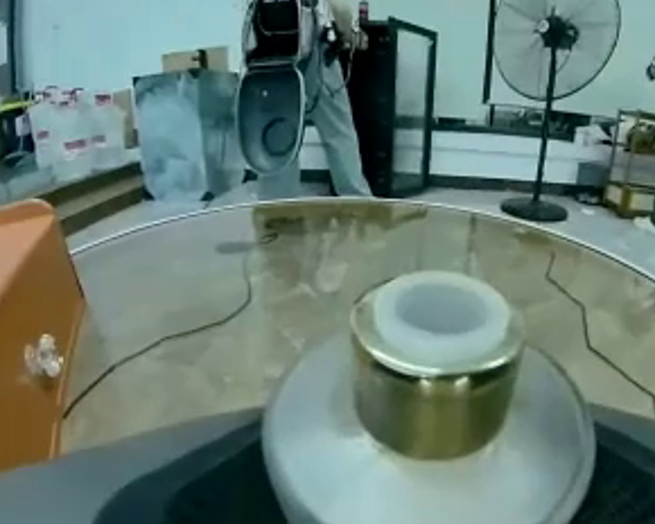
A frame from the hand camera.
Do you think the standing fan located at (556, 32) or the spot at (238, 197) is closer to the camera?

The standing fan located at (556, 32)

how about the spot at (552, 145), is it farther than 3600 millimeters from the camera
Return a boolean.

False

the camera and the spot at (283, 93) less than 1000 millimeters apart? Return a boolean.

False

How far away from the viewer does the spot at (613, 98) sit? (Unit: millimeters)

1832 millimeters

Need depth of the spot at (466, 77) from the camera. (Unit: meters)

2.100 meters

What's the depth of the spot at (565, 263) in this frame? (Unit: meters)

0.320 meters

